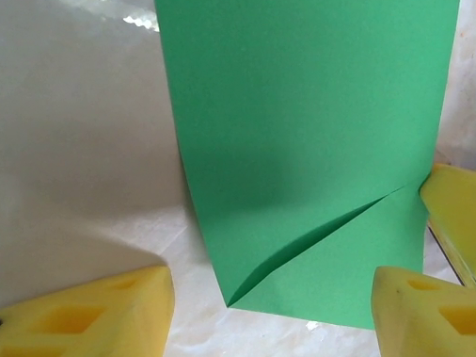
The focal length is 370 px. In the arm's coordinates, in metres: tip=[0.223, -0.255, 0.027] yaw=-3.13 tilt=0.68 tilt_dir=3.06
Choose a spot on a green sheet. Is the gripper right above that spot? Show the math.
Green sheet: at (308, 28)
Where the gripper would land: (242, 251)
Error right in the picture ≈ 0.022 m
Error up in the picture ≈ 0.058 m
Picture right, in the arm's axes = (cos(yaw), sin(yaw)) = (cos(-3.13), sin(-3.13)) = (-1.000, -0.012)
Picture up, in the arm's axes = (-sin(yaw), cos(yaw)) = (0.012, -1.000)
Move = error right × picture right + error up × picture up = 0.022 × (-1.000, -0.012) + 0.058 × (0.012, -1.000) = (-0.021, -0.058) m
Goal = tip + move = (0.223, -0.255) + (-0.021, -0.058) = (0.202, -0.313) m
Distance to move = √((-0.021)² + (-0.058)²) = 0.062 m
Lined up (within 0.02 m)? 0.062 ≥ 0.02, so no
